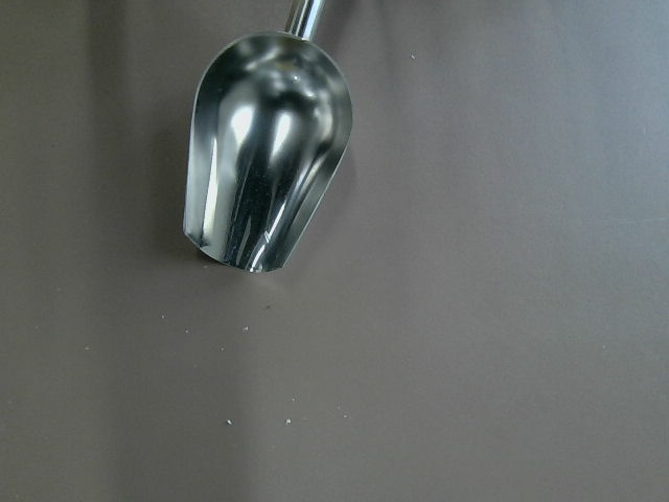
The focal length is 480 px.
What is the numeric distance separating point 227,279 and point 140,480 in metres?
0.145

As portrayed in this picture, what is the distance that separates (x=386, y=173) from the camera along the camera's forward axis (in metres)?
0.335

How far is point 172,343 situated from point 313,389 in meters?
0.099

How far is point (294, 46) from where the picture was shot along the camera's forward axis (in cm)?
29.0

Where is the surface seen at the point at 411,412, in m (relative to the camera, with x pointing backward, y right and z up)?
(-0.329, 0.051, -0.111)

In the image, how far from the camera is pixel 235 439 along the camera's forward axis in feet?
1.065

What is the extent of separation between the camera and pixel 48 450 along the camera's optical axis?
320 millimetres

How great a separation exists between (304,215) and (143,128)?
130mm

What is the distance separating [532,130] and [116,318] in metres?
0.314

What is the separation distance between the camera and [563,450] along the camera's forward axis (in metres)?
0.332

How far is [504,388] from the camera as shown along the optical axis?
33.2 cm

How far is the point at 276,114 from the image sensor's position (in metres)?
0.306

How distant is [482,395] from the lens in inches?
13.04

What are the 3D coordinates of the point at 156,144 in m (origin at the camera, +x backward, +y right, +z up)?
(-0.331, -0.123, 0.072)

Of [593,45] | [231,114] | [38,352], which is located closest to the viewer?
[231,114]

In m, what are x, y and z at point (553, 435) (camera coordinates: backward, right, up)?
(-0.332, 0.150, -0.128)

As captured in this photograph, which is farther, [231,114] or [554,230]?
[554,230]

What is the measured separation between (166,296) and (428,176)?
0.197 m

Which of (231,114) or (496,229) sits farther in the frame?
(496,229)

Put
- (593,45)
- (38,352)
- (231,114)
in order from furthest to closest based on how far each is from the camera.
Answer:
(593,45) > (38,352) > (231,114)

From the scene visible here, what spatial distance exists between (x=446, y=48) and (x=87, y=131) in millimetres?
255

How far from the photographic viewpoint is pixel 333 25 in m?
0.338
